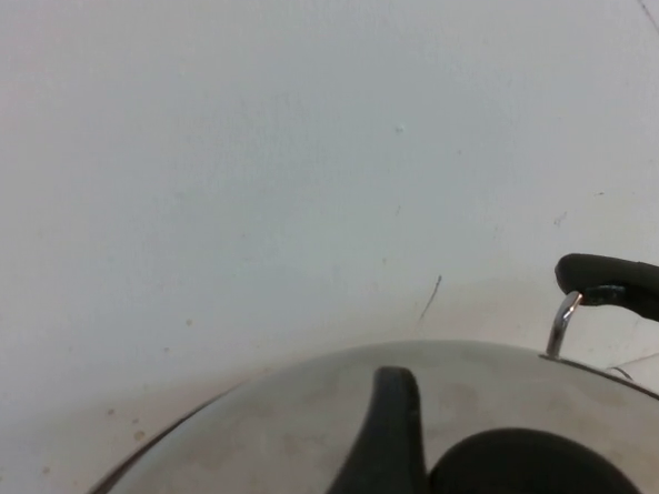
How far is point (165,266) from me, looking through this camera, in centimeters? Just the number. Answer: 26.2
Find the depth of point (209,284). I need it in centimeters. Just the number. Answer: 27.5
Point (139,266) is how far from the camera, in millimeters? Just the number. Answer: 258
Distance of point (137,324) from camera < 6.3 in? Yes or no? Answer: No
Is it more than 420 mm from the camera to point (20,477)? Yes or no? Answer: No
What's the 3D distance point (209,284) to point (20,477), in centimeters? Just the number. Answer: 10.8
